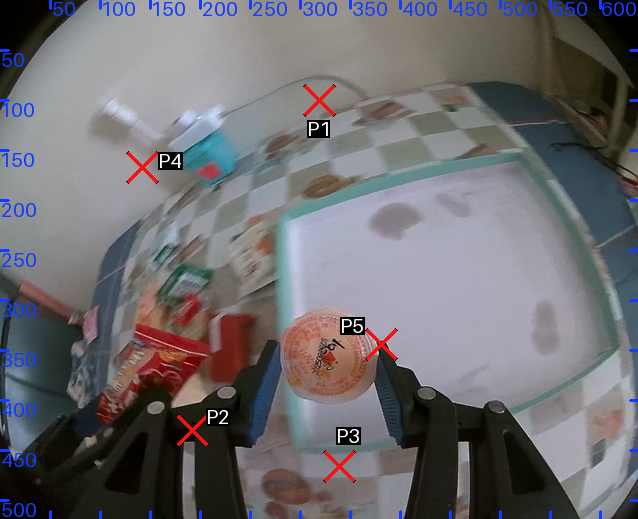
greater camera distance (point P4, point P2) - point P4
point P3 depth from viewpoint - 0.165 m
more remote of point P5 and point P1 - point P1
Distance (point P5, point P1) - 0.442 m
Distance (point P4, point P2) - 0.597 m
